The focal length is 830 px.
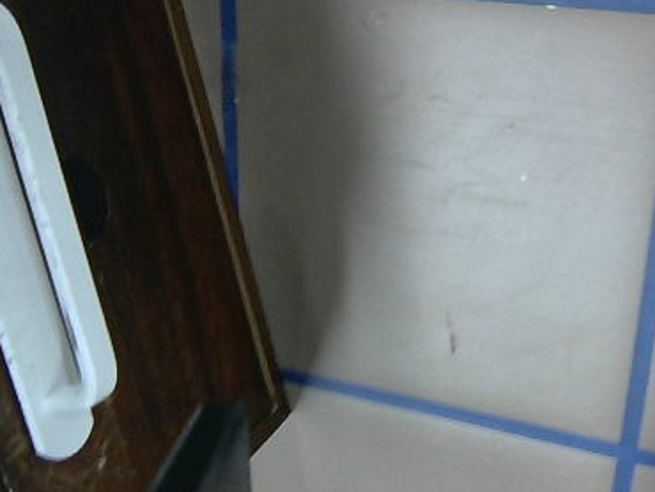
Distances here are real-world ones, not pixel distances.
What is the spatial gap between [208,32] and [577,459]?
30.8cm

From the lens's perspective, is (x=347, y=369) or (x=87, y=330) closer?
(x=87, y=330)

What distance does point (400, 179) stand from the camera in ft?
1.436

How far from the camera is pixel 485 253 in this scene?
1.412ft

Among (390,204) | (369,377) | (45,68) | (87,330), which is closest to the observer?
(87,330)

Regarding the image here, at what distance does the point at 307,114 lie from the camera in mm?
448

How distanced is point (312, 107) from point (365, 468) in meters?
0.222

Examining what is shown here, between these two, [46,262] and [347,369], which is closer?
[46,262]

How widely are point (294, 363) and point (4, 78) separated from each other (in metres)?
0.256

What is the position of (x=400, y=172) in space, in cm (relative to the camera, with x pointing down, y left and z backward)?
(-3.9, -3.9, -43.6)

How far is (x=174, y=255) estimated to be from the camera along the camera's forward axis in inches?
17.07

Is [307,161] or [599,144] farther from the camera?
[307,161]

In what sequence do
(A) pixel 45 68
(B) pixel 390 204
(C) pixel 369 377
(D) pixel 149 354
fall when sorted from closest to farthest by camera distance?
1. (A) pixel 45 68
2. (D) pixel 149 354
3. (B) pixel 390 204
4. (C) pixel 369 377

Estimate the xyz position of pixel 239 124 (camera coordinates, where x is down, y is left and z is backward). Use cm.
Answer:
(-6.7, 4.8, -46.7)

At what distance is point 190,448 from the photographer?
0.435 feet

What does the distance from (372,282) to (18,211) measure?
198 mm

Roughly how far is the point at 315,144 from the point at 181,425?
16.0 cm

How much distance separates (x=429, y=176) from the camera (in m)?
0.430

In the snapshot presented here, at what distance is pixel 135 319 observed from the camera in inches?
15.97

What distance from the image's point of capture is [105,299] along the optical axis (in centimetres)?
39.0

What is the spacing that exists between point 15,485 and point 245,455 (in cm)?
22.4

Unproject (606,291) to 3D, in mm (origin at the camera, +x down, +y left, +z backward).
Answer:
(23, -141, -409)

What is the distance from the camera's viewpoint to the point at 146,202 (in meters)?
0.418
